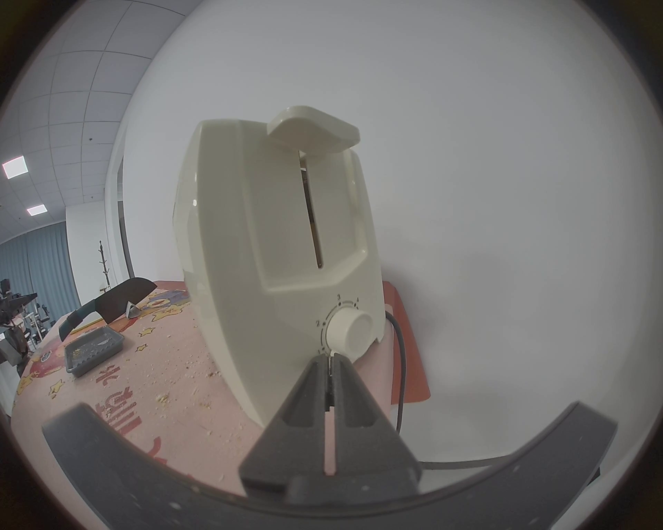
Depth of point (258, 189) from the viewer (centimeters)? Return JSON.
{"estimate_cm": 7.0}
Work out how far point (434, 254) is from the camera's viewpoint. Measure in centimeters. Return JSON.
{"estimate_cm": 26.4}
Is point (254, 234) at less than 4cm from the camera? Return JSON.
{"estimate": false}
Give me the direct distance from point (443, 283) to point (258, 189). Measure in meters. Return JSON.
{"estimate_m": 0.302}
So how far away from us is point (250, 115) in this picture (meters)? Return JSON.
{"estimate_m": 0.317}
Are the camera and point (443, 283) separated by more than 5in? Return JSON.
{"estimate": true}
